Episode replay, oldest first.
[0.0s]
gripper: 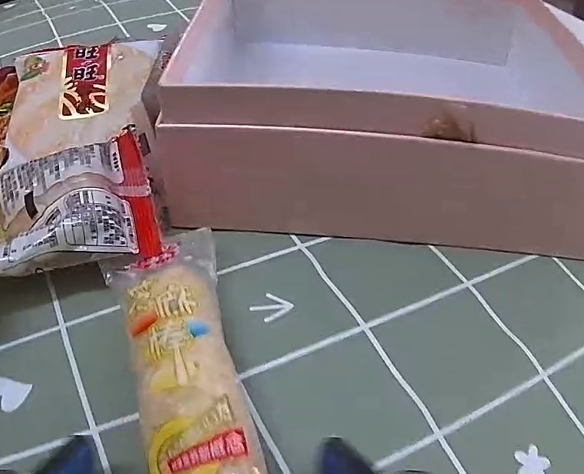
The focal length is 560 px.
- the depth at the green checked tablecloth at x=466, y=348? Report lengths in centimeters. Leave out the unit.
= 19.9
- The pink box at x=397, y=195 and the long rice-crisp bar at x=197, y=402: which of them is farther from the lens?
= pink box
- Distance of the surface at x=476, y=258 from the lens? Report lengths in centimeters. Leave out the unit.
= 23.3
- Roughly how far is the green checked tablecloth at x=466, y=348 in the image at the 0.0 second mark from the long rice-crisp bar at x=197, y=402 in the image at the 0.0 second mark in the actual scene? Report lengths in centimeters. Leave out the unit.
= 10.3
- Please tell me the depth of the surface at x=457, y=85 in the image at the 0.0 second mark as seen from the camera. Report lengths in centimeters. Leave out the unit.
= 35.4
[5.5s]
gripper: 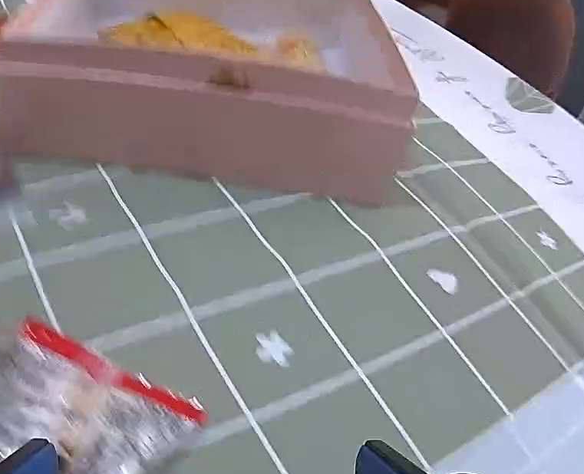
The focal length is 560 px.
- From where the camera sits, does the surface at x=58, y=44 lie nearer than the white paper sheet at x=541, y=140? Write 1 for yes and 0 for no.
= 1
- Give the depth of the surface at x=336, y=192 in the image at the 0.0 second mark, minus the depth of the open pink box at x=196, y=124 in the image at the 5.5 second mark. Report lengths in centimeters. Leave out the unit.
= -3.8
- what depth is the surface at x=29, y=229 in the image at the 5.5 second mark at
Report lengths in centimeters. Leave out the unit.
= 22.9
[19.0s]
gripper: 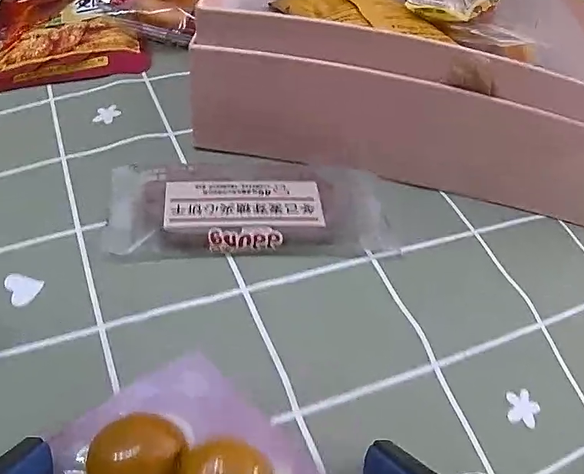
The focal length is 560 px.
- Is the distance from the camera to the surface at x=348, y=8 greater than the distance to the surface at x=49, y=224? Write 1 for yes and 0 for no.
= 1
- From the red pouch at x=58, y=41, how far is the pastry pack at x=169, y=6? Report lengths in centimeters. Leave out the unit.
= 6.6
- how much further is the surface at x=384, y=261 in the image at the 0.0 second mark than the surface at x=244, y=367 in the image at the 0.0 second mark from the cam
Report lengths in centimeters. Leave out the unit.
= 3.9
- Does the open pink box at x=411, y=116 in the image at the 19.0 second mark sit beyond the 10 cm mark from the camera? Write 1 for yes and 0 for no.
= 1
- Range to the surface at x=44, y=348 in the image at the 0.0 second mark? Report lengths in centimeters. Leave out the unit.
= 19.1
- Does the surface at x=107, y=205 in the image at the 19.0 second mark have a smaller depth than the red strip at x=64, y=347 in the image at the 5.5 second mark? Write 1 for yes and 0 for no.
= 0
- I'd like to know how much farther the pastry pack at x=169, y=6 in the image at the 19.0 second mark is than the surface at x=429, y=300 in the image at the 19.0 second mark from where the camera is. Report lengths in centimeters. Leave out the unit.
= 10.2
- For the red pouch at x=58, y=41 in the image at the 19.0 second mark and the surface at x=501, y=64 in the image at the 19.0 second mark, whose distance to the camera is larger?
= red pouch at x=58, y=41 in the image at the 19.0 second mark
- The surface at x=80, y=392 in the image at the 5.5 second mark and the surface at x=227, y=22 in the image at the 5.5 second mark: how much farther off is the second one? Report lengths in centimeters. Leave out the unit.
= 24.6
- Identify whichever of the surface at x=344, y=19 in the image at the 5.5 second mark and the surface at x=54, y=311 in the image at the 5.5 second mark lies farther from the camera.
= surface at x=344, y=19 in the image at the 5.5 second mark
